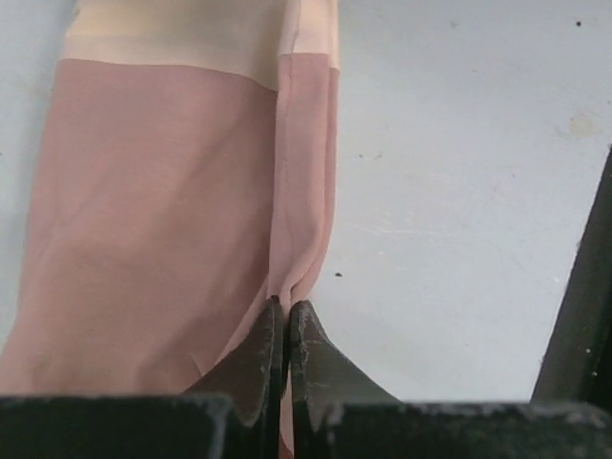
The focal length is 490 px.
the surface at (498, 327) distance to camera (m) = 0.199
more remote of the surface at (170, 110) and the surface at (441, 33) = surface at (441, 33)
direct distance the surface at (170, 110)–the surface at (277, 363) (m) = 0.133
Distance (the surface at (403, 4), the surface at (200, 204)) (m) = 0.133
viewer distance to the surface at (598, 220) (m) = 0.219
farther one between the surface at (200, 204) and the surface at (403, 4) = surface at (403, 4)
